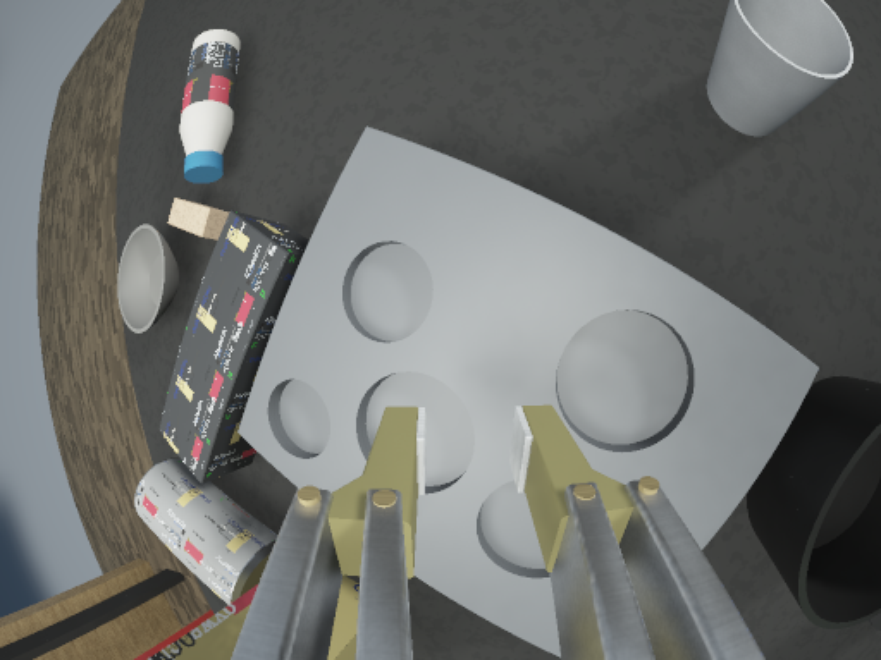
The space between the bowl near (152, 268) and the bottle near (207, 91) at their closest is 4.7 centimeters.
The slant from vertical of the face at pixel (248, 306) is 90 degrees.
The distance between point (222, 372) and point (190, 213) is 13.2 centimeters.
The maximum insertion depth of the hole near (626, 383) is 0.9 centimeters.
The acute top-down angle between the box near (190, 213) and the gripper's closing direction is 20 degrees.
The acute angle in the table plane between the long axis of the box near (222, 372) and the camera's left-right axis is 58 degrees.
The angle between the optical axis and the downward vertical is 19 degrees.
